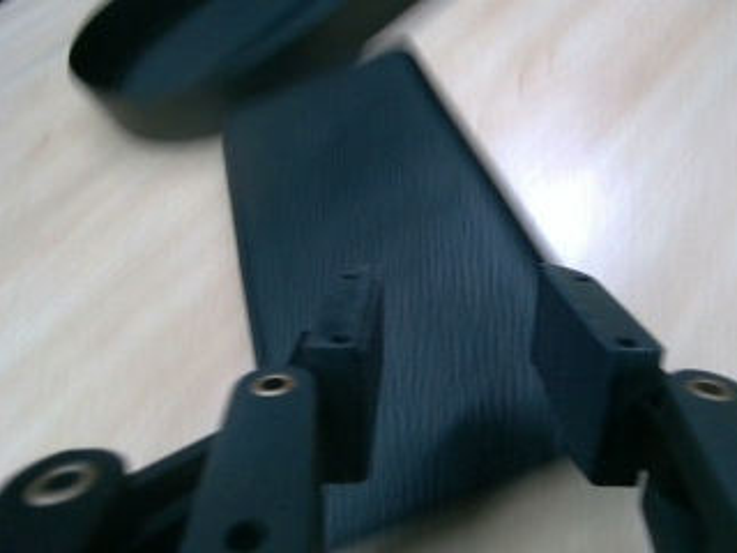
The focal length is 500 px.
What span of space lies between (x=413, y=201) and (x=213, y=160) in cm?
11.5

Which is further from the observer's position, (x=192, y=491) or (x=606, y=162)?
(x=606, y=162)

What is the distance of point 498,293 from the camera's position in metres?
0.149

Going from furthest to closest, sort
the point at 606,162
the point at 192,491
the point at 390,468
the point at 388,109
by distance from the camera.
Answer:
the point at 388,109 → the point at 606,162 → the point at 390,468 → the point at 192,491

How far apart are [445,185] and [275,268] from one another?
0.068 metres

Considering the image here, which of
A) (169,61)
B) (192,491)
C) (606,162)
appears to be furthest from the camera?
(169,61)

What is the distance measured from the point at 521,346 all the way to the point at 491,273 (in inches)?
1.27

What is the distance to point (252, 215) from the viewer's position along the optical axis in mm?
198

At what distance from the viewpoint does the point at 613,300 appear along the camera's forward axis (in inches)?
3.25

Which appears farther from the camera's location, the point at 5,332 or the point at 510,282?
the point at 5,332

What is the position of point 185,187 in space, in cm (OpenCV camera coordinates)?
(-8.4, -4.1, 23.8)

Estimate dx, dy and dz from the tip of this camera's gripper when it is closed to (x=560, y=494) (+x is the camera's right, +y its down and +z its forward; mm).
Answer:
(27, 47, 8)

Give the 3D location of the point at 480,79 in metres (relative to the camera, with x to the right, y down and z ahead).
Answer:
(0.051, -0.089, 0.221)

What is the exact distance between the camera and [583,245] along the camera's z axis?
16.1 cm

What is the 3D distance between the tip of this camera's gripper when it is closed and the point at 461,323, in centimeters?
3.5

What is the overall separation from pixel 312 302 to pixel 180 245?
0.262 ft

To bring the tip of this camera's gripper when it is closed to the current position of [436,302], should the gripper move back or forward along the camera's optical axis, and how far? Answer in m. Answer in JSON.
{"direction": "forward", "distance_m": 0.044}

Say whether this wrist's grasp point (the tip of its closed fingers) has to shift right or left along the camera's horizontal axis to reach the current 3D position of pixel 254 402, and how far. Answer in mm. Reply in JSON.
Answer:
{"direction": "left", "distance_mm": 35}

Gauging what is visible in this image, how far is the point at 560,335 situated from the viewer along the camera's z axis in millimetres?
87

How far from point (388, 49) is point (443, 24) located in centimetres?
4.2

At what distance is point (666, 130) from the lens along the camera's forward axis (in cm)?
17.6

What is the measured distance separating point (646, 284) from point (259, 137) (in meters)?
0.164

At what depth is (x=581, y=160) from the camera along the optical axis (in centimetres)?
18.0

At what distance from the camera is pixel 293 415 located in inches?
2.50

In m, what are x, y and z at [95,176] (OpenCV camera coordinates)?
(-0.137, -0.051, 0.264)

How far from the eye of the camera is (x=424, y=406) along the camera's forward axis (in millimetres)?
128

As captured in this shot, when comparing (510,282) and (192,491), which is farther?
(510,282)
